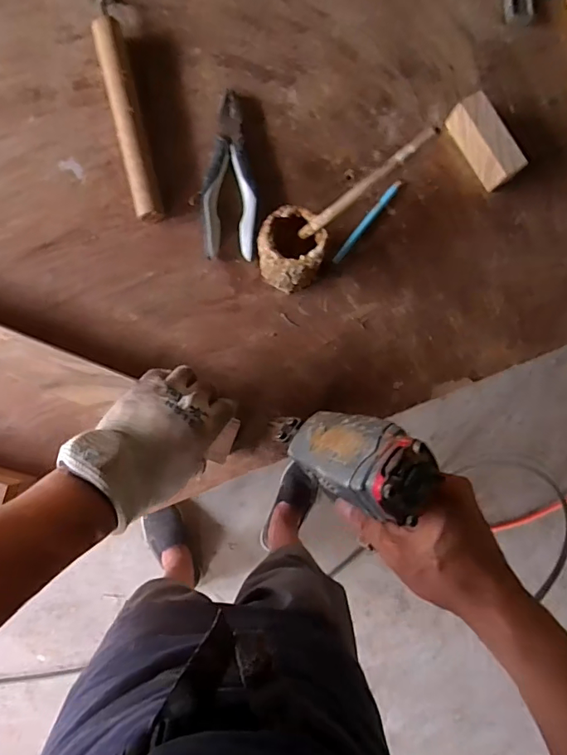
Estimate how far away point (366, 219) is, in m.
0.575
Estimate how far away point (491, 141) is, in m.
0.551
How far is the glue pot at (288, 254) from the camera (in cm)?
52.0
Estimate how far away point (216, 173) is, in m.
0.550
